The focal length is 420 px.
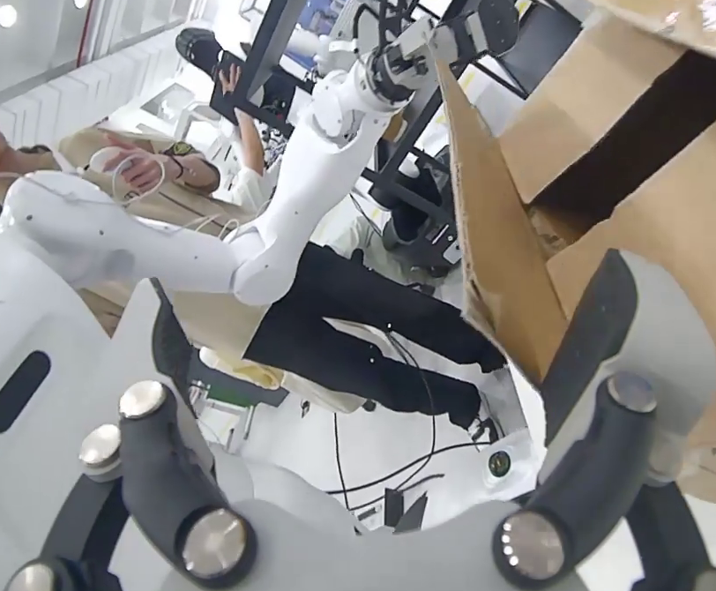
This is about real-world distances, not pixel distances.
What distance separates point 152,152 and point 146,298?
101.9 cm

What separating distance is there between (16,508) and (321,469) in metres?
1.872

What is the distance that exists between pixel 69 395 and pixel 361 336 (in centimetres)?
83.5

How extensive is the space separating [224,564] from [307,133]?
564 mm

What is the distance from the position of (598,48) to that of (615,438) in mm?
302

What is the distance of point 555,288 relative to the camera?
218 millimetres

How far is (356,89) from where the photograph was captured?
0.494 meters

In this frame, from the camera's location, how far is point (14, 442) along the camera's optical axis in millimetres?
323

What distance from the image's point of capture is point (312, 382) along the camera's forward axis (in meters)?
1.173

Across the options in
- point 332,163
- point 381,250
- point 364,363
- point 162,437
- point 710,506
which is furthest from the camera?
point 381,250

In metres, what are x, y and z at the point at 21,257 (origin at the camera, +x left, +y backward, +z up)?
(0.286, -0.371, 0.032)

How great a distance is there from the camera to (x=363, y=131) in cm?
54.0

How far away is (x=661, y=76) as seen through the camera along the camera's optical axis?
0.678ft

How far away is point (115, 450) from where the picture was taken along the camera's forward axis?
83mm

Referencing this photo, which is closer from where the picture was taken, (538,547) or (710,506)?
(538,547)

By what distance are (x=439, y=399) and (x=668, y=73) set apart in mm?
1072

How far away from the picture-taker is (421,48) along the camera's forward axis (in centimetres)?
39.9

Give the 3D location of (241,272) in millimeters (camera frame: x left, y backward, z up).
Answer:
(179, -659, 34)

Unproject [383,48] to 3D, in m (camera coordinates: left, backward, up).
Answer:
(-0.023, -0.437, 0.273)

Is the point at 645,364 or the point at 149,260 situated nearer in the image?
the point at 645,364

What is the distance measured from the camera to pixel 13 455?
0.320 metres

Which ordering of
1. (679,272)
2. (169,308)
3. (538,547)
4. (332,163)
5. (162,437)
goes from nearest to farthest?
(538,547), (162,437), (169,308), (679,272), (332,163)

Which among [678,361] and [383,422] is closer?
[678,361]
